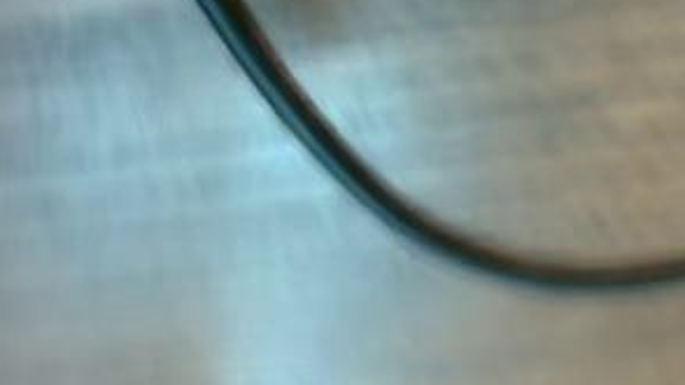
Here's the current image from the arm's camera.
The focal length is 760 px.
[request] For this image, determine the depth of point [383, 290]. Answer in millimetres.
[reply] Approximately 150mm
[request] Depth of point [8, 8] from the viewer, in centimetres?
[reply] Approximately 10.6cm
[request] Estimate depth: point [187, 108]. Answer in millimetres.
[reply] Approximately 119mm
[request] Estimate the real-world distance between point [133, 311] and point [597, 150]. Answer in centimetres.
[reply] Approximately 9.1cm
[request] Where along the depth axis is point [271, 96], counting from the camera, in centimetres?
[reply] Approximately 11.9cm
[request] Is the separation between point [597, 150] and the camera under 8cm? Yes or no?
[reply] No
